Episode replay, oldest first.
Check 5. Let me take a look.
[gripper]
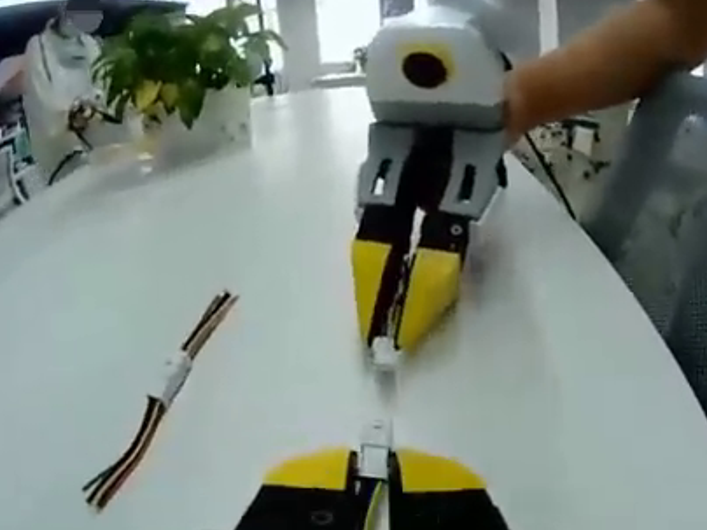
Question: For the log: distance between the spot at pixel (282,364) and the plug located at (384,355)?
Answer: approximately 0.2 feet

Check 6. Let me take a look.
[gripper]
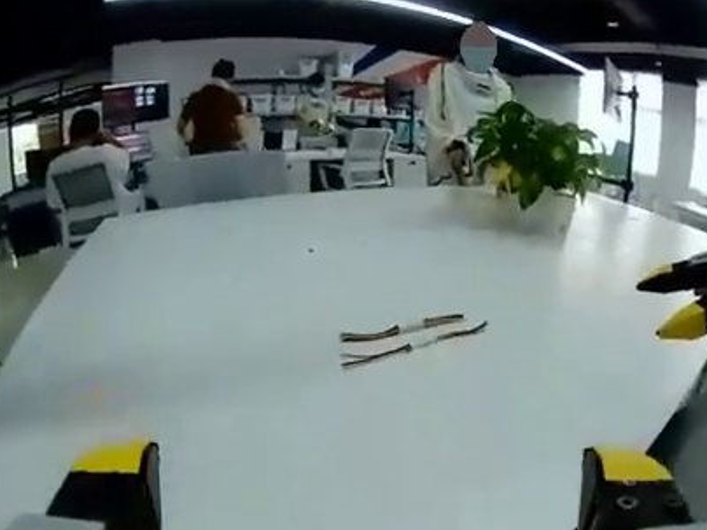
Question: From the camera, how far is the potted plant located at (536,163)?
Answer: approximately 2.5 feet

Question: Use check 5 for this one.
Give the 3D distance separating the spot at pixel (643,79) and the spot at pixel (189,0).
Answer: approximately 21.1 feet

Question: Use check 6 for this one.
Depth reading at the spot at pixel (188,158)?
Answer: approximately 3.9 feet

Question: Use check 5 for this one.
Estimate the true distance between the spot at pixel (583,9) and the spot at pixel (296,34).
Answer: approximately 12.9 feet

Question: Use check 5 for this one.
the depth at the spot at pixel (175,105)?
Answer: approximately 1.8 feet

